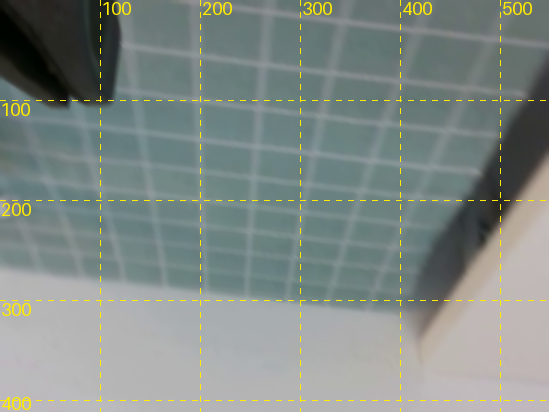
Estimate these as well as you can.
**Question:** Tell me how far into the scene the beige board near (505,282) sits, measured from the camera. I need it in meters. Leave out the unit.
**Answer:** 0.445

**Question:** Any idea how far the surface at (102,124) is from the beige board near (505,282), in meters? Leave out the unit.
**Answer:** 0.359

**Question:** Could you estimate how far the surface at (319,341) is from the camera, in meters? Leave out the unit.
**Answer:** 0.595

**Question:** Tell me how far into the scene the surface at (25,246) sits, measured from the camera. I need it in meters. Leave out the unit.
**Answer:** 0.575

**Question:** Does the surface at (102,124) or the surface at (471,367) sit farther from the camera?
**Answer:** surface at (471,367)

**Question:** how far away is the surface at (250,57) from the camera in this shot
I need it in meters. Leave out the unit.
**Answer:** 0.360

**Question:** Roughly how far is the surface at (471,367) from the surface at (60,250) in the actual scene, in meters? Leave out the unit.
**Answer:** 0.467

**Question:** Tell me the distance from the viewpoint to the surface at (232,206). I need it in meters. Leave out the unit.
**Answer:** 0.488

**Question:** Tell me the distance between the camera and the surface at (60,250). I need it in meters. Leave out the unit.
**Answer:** 0.574

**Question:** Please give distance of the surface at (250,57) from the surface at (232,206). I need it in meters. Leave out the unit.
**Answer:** 0.167

